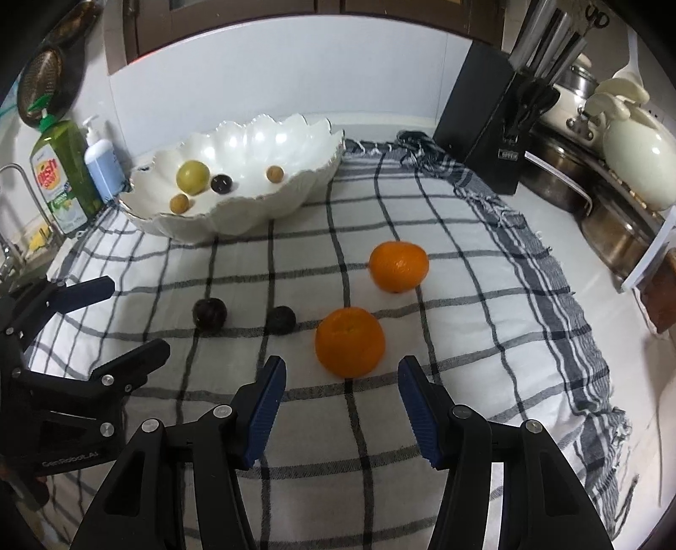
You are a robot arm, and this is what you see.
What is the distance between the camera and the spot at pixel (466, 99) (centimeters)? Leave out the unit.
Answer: 27.2
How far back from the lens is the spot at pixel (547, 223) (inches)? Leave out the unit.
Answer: 11.7
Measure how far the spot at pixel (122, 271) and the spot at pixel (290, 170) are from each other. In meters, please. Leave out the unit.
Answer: 0.252
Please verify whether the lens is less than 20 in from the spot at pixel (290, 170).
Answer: Yes
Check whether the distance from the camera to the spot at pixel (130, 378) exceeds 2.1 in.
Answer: Yes
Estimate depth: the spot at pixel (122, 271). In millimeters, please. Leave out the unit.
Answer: 224
